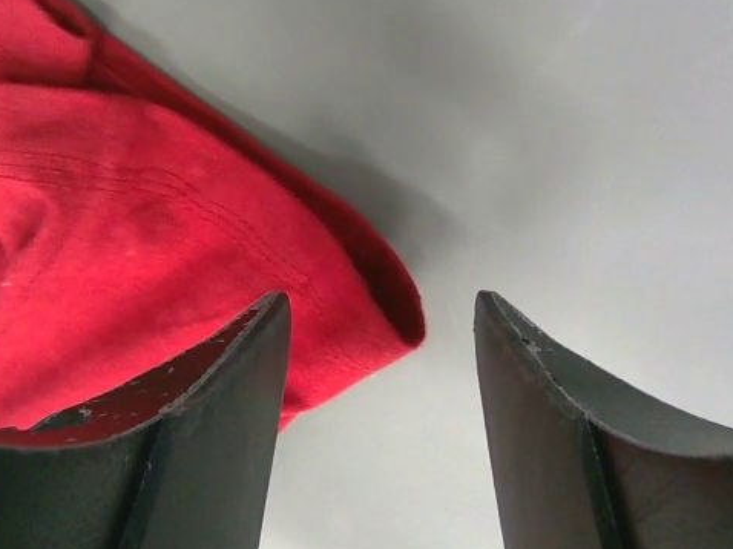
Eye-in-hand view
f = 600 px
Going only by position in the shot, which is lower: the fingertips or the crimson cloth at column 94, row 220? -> the fingertips
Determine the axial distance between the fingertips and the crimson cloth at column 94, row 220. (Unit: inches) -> 0.8
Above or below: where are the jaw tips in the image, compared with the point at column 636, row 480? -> above
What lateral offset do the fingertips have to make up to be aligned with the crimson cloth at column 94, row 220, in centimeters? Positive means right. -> -7.6
